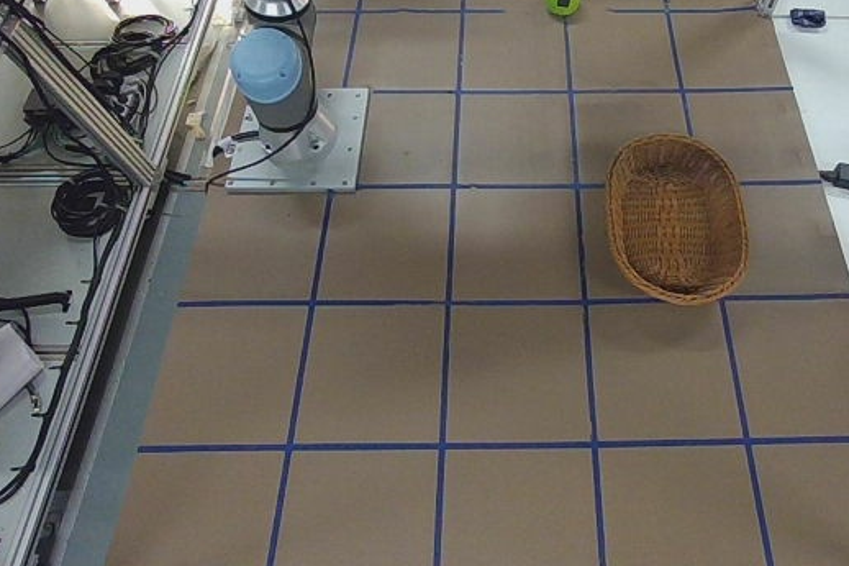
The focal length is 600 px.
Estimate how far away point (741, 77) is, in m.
1.313
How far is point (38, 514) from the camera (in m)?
1.507
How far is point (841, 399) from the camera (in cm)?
97.6
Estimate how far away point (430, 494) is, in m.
0.911
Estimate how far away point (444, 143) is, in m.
1.234
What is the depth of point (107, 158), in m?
1.891
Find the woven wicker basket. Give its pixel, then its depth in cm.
(677, 214), 112.9 cm
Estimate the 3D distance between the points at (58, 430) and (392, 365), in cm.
119.2
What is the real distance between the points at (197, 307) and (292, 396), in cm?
24.6
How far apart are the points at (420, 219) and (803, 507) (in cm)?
78.3
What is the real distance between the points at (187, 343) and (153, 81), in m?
1.534
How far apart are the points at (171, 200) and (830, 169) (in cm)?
203.5
